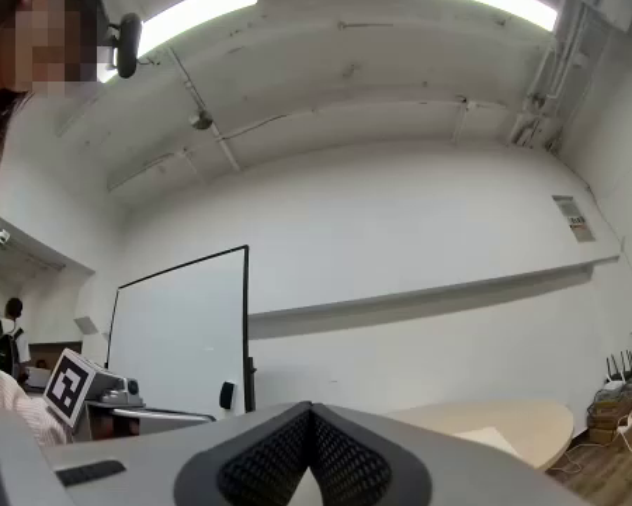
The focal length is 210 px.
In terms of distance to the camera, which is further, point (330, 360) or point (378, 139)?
point (378, 139)

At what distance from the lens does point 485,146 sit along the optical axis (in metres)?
1.869

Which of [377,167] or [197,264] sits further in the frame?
[377,167]

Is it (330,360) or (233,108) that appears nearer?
(330,360)

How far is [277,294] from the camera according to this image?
1.424 meters

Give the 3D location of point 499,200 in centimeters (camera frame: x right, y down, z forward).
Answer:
(156.9, -51.1, 152.6)

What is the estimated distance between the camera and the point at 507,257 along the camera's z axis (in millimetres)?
1275

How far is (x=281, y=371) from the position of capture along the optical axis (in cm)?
128.2

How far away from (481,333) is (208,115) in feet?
8.670

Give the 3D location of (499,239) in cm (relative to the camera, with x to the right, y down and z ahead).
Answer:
(139.2, -15.2, 135.4)

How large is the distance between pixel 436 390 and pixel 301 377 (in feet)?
2.926

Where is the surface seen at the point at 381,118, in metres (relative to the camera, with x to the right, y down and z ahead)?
(0.607, -1.279, 1.859)

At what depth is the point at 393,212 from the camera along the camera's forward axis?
160.1 centimetres

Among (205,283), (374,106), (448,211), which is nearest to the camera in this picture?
(205,283)

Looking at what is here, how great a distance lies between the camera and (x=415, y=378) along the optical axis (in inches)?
44.46

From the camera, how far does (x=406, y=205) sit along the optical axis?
63.65 inches

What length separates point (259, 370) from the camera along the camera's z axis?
4.291ft

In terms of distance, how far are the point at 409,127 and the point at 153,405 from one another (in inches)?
115.75

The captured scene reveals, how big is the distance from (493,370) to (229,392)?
1.618 m

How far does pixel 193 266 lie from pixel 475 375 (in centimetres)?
190.7

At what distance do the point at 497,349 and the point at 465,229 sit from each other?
893mm

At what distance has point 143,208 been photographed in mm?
2312

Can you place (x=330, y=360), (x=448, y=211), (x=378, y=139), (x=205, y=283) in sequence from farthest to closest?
(x=378, y=139), (x=448, y=211), (x=330, y=360), (x=205, y=283)
